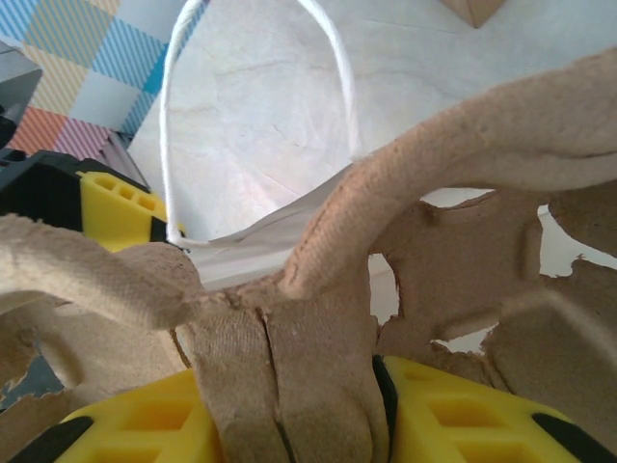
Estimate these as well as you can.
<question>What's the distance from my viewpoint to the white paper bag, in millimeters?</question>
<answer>In camera coordinates, the white paper bag has a depth of 477 millimeters.</answer>
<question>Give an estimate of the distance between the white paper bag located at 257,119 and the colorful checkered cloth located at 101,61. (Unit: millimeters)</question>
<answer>Straight-line distance, the white paper bag located at 257,119 to the colorful checkered cloth located at 101,61: 288 millimeters.</answer>
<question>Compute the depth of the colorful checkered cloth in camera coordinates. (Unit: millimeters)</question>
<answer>In camera coordinates, the colorful checkered cloth has a depth of 567 millimeters.</answer>
